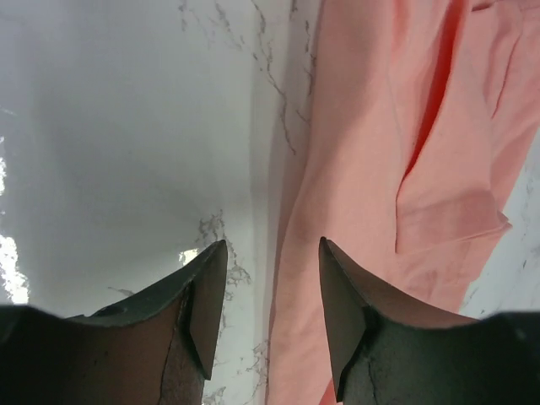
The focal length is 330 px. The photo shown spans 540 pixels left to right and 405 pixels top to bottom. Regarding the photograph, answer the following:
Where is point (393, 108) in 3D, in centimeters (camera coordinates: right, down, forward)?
(5.8, -4.6, 16.0)

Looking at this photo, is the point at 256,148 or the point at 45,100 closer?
the point at 45,100

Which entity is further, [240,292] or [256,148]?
[240,292]

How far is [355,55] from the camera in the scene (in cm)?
13.7

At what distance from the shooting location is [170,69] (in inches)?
4.69

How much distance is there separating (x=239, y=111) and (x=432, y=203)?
145mm

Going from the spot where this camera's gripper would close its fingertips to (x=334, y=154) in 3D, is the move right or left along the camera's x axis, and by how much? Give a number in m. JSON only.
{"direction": "right", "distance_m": 0.028}

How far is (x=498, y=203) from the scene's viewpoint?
0.255 m

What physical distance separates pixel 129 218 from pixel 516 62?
250 millimetres

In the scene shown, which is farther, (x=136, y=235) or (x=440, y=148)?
(x=440, y=148)

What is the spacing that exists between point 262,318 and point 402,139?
0.128m

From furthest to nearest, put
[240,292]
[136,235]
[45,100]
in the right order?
[240,292] > [136,235] > [45,100]

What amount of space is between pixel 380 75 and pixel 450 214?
12.6 centimetres

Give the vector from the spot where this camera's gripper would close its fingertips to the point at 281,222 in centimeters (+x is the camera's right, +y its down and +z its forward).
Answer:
(0.5, -0.9, 2.3)

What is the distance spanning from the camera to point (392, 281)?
226 millimetres

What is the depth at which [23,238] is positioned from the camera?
115 mm

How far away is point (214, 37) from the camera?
0.123 m

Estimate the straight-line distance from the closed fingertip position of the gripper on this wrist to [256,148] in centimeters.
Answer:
4.4

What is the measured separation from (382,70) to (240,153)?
71mm

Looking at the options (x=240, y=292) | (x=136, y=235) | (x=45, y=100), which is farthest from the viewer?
(x=240, y=292)

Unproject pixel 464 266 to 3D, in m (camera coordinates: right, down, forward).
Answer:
(0.155, 0.051, 0.268)

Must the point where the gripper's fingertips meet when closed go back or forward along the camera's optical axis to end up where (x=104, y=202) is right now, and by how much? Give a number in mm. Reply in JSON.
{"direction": "back", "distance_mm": 25}

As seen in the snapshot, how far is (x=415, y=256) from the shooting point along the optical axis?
231 millimetres

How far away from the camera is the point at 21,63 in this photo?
9.8 cm

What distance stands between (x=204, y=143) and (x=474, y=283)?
321 mm

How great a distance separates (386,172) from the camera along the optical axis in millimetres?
173

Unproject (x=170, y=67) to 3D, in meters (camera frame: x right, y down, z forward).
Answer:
(-0.038, -0.049, 0.119)
